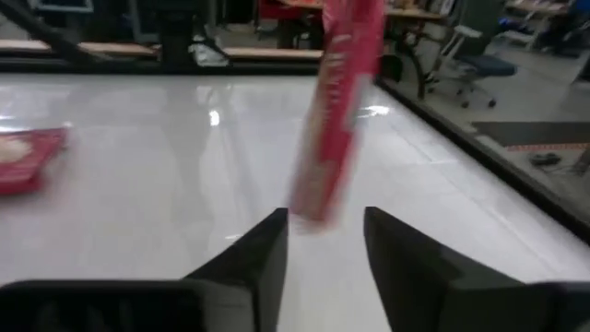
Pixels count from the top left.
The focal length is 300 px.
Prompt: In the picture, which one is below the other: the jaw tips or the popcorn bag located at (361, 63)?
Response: the jaw tips

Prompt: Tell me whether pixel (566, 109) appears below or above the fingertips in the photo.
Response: above

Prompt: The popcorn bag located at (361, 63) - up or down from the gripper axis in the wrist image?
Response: up

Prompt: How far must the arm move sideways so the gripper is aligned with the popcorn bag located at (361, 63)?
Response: 1.7 centimeters to the right

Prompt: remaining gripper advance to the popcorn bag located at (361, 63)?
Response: 3.6 centimeters

